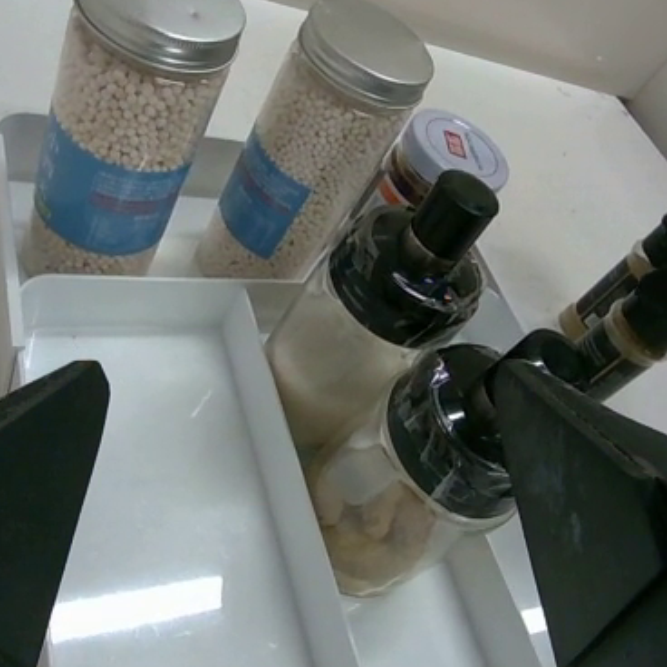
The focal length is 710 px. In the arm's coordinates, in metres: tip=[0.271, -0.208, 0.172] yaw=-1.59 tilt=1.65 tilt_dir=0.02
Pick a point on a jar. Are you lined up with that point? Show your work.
Jar: at (439, 153)
Spot straight below the gripper: (116, 626)
Gap right in the picture ≈ 0.098 m
Gap up in the picture ≈ 0.216 m
Picture right, in the arm's axes = (cos(yaw), sin(yaw)) = (cos(-1.59), sin(-1.59)) = (-0.019, -1.000)
Picture up, in the arm's axes = (-sin(yaw), cos(yaw)) = (1.000, -0.019)
Move = gap right × picture right + gap up × picture up = 0.098 × (-0.019, -1.000) + 0.216 × (1.000, -0.019) = (0.214, -0.102) m
Target = tip + move = (0.271, -0.208) + (0.214, -0.102) = (0.485, -0.310) m
Length of the move = √(0.214² + (-0.102)²) = 0.237 m
Lined up (within 0.02 m)? 0.237 ≥ 0.02, so no
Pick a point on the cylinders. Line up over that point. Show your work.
Cylinders: at (144, 107)
Spot straight below the gripper: (116, 626)
Gap right in the picture ≈ -0.046 m (measured in the arm's xy plane; from this camera angle, the point appears right of the landing spot)
Gap up in the picture ≈ 0.129 m
Picture right, in the arm's axes = (cos(yaw), sin(yaw)) = (cos(-1.59), sin(-1.59)) = (-0.019, -1.000)
Picture up, in the arm's axes = (-sin(yaw), cos(yaw)) = (1.000, -0.019)
Move = gap right × picture right + gap up × picture up = -0.046 × (-0.019, -1.000) + 0.129 × (1.000, -0.019) = (0.130, 0.044) m
Target = tip + move = (0.271, -0.208) + (0.130, 0.044) = (0.401, -0.164) m
Length of the move = √(0.130² + 0.044²) = 0.137 m
Lined up already (within 0.02 m)? 0.137 ≥ 0.02, so no
